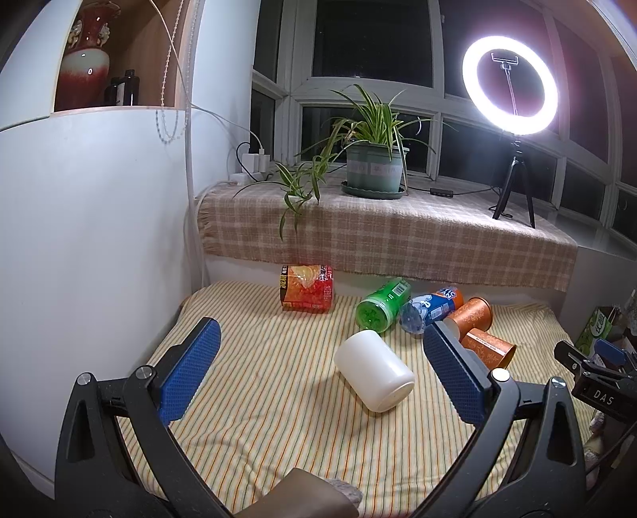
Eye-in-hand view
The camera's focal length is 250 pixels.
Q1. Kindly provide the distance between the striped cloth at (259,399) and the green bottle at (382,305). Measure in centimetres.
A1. about 24.0 centimetres

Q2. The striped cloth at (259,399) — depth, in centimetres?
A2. about 28.0 centimetres

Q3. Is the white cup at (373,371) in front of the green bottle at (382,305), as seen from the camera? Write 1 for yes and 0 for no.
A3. 1

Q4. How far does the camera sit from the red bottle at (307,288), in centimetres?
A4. about 43.4 centimetres

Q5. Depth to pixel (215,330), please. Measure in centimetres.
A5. about 10.1 centimetres

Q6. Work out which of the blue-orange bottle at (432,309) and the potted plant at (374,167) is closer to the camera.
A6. the blue-orange bottle

